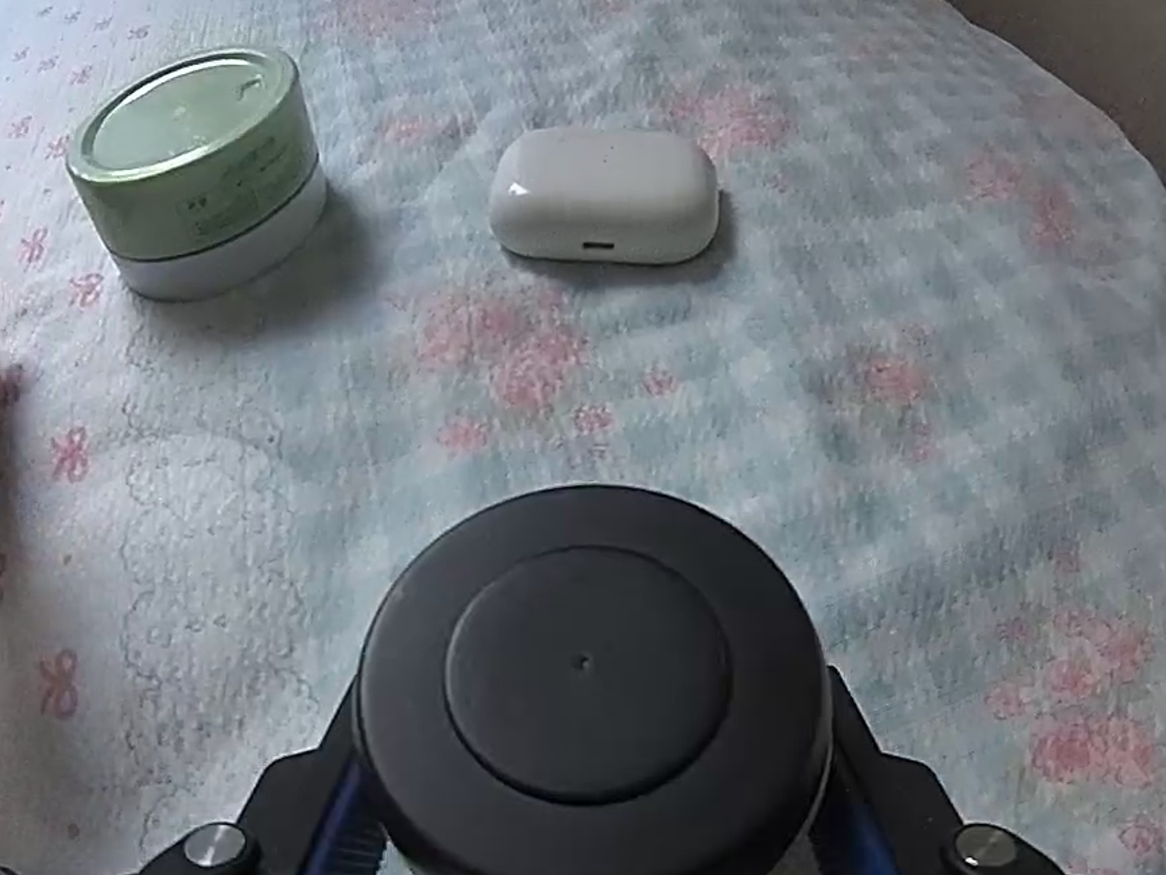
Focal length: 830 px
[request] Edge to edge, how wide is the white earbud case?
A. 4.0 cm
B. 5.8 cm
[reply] B. 5.8 cm
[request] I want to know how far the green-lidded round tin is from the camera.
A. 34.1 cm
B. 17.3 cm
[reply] B. 17.3 cm
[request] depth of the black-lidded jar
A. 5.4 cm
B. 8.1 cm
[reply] B. 8.1 cm
